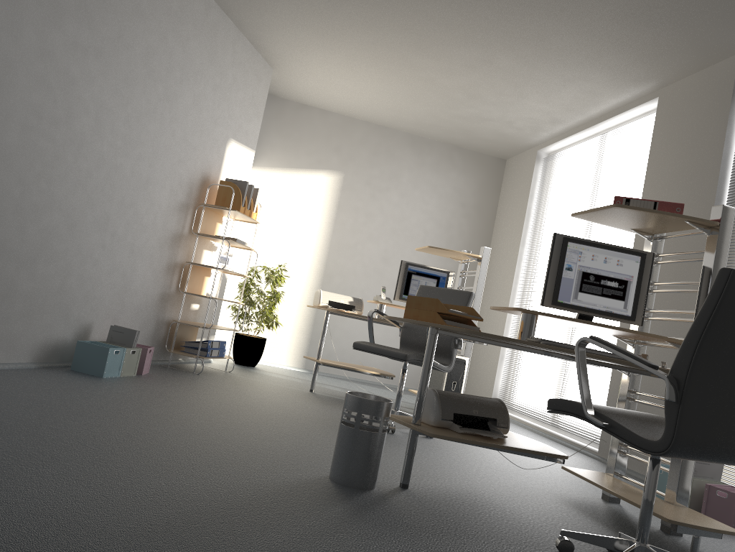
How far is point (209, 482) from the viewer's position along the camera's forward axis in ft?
7.54

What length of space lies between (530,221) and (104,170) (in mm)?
4522

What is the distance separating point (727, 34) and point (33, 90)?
14.1 ft

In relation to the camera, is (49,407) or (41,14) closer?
(49,407)

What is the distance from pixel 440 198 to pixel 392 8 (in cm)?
320

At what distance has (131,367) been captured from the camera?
14.3 feet

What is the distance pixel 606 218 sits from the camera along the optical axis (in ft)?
10.9

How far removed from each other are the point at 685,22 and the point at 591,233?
2.10m

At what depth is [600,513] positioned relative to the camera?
3077mm

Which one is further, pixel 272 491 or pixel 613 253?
pixel 613 253

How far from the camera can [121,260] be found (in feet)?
15.1

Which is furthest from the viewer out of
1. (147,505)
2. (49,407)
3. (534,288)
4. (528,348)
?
(534,288)

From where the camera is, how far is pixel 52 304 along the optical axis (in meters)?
4.00

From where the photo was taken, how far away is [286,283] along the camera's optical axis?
284 inches

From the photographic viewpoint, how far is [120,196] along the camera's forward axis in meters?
4.47

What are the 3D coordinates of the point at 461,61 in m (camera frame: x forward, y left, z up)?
(5.37, -0.80, 1.81)

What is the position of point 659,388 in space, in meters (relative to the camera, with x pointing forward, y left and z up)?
(4.43, -2.03, -0.78)

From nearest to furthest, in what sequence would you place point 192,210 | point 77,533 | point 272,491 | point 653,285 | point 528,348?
point 77,533
point 272,491
point 528,348
point 653,285
point 192,210

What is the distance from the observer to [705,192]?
4393 millimetres

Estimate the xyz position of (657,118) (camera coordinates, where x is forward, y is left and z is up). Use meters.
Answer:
(5.10, -2.32, 1.26)

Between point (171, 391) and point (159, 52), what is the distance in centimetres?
243

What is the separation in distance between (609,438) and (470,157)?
13.1ft

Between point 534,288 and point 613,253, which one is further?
point 534,288
